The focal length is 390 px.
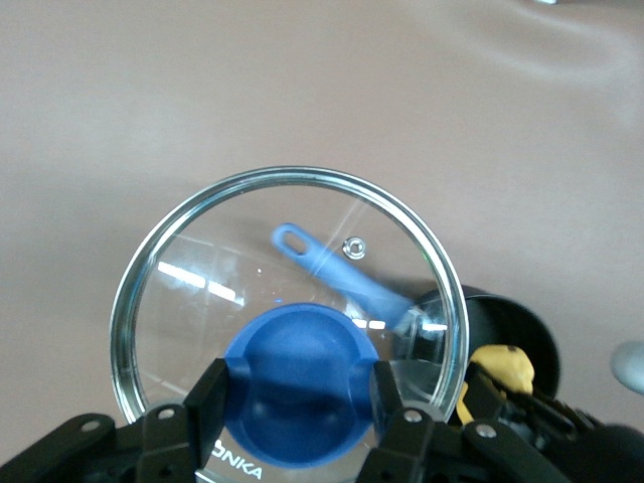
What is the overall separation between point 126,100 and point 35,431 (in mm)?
434

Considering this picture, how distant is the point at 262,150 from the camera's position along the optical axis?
467 millimetres

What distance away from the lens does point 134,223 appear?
0.474 m

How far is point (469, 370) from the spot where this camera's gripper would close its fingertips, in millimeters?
221

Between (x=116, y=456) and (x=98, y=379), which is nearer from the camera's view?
(x=116, y=456)

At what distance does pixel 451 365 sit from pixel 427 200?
30.3 cm

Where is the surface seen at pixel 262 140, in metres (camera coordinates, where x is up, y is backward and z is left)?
(0.126, -0.466, 0.075)

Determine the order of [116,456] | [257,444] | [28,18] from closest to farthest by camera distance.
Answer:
[116,456], [257,444], [28,18]

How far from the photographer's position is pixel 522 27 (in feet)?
1.493

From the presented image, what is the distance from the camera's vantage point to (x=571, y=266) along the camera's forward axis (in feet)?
1.564

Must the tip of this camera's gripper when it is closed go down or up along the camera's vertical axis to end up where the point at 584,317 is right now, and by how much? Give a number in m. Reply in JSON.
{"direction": "down", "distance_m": 0.027}

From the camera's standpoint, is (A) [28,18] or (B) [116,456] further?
(A) [28,18]

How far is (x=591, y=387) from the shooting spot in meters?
0.488

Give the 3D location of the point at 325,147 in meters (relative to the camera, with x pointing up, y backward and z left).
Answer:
(0.118, -0.466, 0.000)

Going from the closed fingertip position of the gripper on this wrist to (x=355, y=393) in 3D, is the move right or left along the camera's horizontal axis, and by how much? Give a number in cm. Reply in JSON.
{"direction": "right", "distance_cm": 2.1}

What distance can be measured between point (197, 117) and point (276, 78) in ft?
0.341

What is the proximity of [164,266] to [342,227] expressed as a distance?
0.674 feet

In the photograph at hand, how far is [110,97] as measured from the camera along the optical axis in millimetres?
462

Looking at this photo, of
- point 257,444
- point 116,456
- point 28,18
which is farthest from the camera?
point 28,18

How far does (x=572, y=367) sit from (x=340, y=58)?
47.5 cm

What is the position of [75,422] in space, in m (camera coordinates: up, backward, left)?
(-0.048, -0.106, 0.068)

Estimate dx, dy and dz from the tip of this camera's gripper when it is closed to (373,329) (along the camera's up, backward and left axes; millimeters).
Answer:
(-19, -216, -58)

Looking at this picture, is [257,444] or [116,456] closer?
[116,456]

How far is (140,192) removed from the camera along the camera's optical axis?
471 mm

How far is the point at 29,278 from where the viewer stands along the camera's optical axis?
48.0 centimetres

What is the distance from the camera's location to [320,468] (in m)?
0.199

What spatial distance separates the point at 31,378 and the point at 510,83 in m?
0.695
